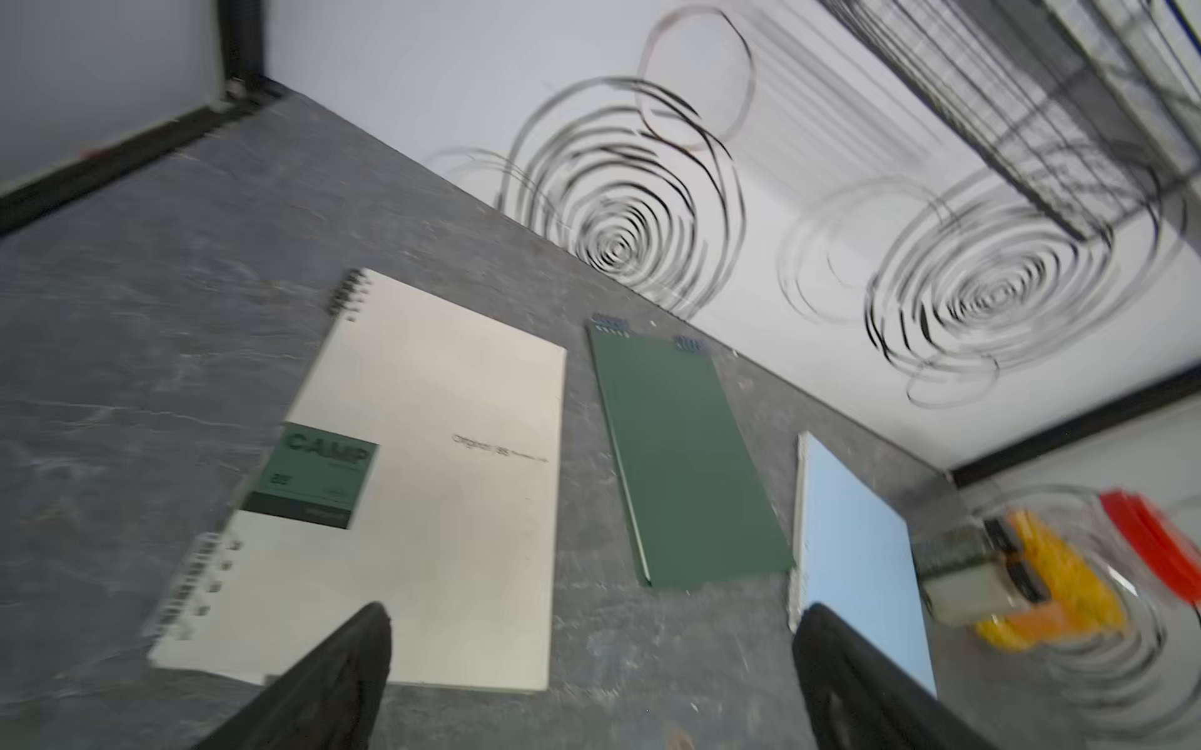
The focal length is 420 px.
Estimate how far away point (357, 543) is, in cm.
24.2
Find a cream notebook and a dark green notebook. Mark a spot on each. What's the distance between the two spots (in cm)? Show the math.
Cream notebook: pixel (427, 381), depth ≈ 32.3 cm
Dark green notebook: pixel (707, 532), depth ≈ 38.9 cm
Difference in the image plane ≈ 26.6 cm
Depth difference = 38.9 - 32.3 = 6.6 cm
Distance = √(difference in the image plane² + depth difference²) = √(26.6² + 6.6²) = 27.4 cm
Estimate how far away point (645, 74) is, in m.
0.441
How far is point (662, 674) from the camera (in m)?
0.298
